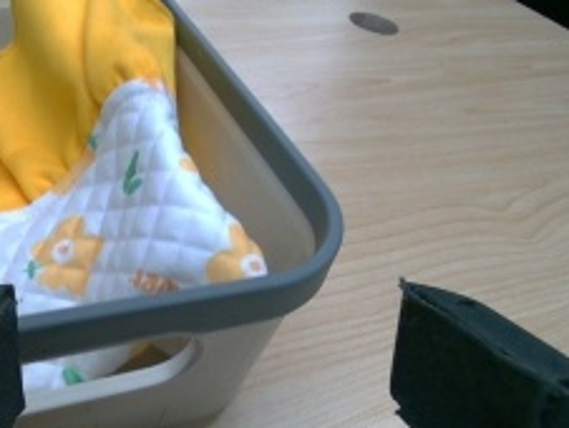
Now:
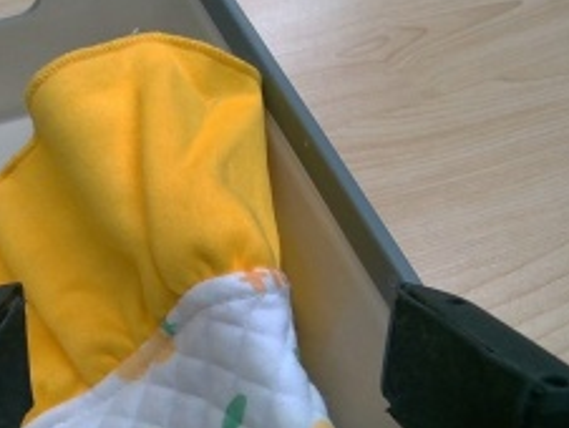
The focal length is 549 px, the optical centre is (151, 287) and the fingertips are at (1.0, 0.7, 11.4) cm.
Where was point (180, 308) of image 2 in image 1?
[101, 118]
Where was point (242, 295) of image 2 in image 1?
[142, 92]
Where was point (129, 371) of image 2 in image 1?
[61, 189]
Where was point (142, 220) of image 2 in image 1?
[81, 58]
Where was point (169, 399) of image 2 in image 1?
[89, 192]
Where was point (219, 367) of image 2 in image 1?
[123, 146]
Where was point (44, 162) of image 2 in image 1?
[16, 53]
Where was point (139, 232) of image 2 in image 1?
[78, 67]
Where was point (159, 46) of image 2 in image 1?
out of view
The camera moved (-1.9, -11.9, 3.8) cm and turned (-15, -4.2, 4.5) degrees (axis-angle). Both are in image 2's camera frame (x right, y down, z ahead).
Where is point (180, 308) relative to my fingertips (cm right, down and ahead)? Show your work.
Same point in image 1: (101, 118)
Lens distortion: small
With the camera's turn undone = (101, 118) rotated by (15, 4.2, -4.5) degrees = (117, -52)
Shift in y = -52 - 308 = -360 px
Pixels from centre = -52 - 287 = -339 px
Depth = (focal length * move down - pixels from centre * move ahead) / shift = (549 * (-11.9) - (-339) * 3.8) / (-360) = (-6533.1 - (-1288.2)) / (-360) = -5244.9 / (-360) = 14.6 cm
Right of the camera = (x - centre x) * depth / focal length = (180 - 151) * 14.6 / 549 = 0.8 cm
Down from the camera = (y - centre y) * depth / focal length = (308 - 287) * 14.6 / 549 = 0.6 cm
Offset = (right, down, depth) - fingertips = (0.8, 0.6, 14.6) - (1.0, 0.7, 11.4) = (-0.2, -0.1, 3.2) cm
If I closed now, would that point be between the fingertips? no
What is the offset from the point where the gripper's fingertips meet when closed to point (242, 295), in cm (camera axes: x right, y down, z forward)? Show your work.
Same point in image 1: (142, 92)
Lens distortion: small
With the camera's turn undone = (142, 92) rotated by (15, 4.2, -4.5) degrees = (160, -91)
Shift in y = -91 - 295 = -386 px
Pixels from centre = -91 - 287 = -378 px
Depth = (focal length * move down - pixels from centre * move ahead) / shift = (549 * (-11.9) - (-378) * 3.8) / (-386) = (-6533.1 - (-1436.4)) / (-386) = -5096.7 / (-386) = 13.2 cm
Right of the camera = (x - centre x) * depth / focal length = (242 - 151) * 13.2 / 549 = 2.2 cm
Down from the camera = (y - centre y) * depth / focal length = (295 - 287) * 13.2 / 549 = 0.2 cm
Offset = (right, down, depth) - fingertips = (2.2, 0.2, 13.2) - (1.0, 0.7, 11.4) = (1.2, -0.5, 1.8) cm
If I closed now, would that point be between the fingertips? no
